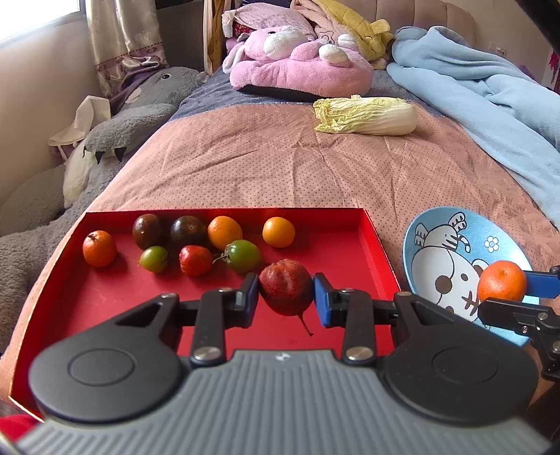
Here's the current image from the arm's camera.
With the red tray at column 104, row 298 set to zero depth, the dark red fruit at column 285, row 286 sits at -2.6 inches.
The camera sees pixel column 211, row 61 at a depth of 45.6 inches.
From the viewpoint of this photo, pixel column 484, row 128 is 16.7 inches away.
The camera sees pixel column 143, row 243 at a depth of 9.0 inches.
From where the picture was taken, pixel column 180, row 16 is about 43.8 inches away.
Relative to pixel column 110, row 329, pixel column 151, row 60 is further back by 38.8 inches.
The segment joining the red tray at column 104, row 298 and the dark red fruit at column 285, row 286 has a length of 7.6 inches.
